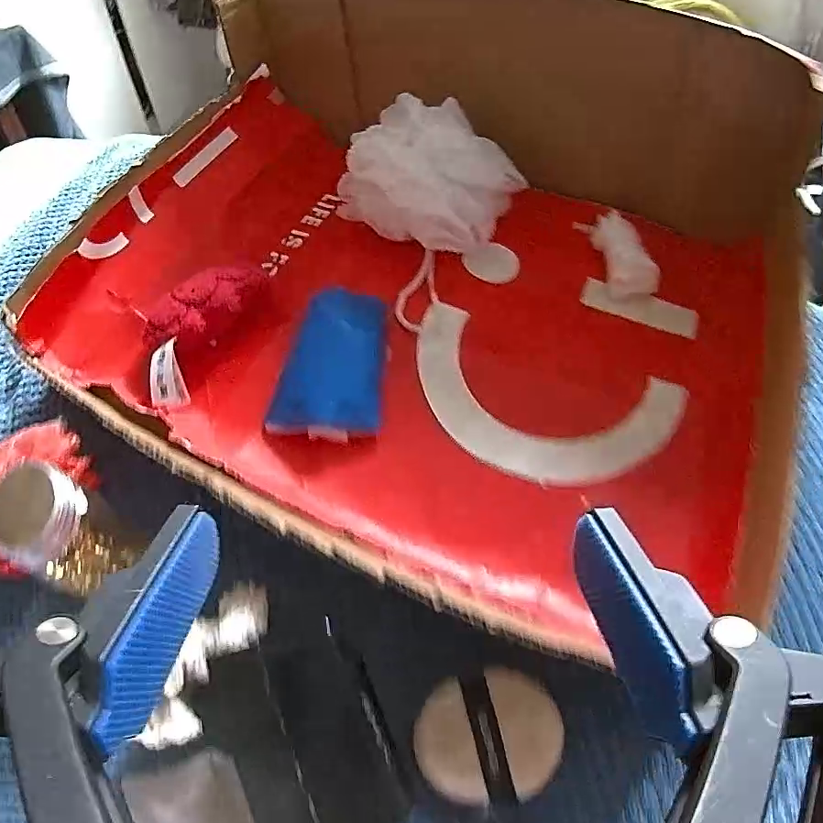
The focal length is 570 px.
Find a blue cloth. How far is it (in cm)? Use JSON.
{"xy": [328, 369], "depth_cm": 25.7}
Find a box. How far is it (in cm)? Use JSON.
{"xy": [534, 49], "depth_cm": 27.0}
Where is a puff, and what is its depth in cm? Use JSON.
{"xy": [433, 177], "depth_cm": 28.6}
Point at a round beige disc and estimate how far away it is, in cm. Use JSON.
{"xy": [488, 736], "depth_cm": 16.9}
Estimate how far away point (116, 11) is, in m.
1.36
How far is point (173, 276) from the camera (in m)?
0.32
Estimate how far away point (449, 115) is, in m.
0.30
